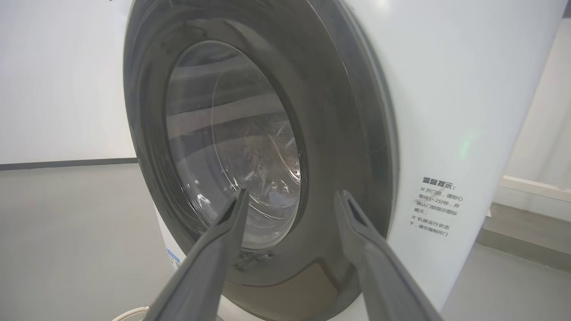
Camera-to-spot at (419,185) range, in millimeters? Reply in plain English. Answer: The spot at (419,185) sits about 175 mm away.
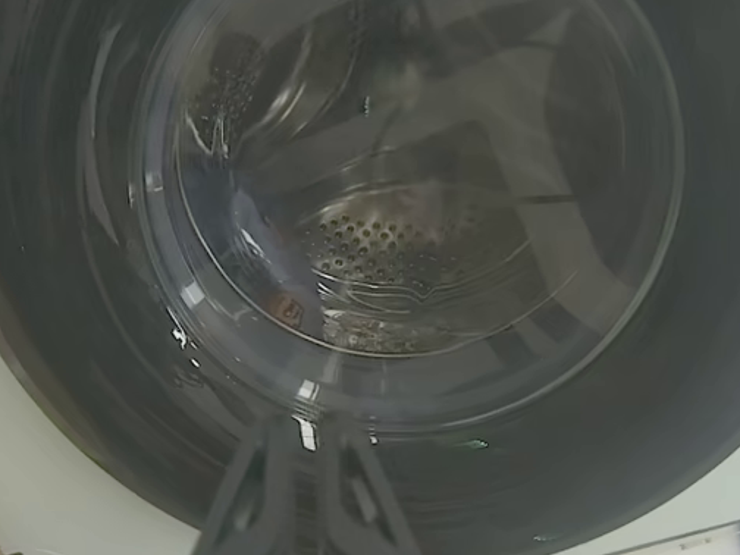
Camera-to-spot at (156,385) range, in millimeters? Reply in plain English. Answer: The spot at (156,385) sits about 435 mm away.
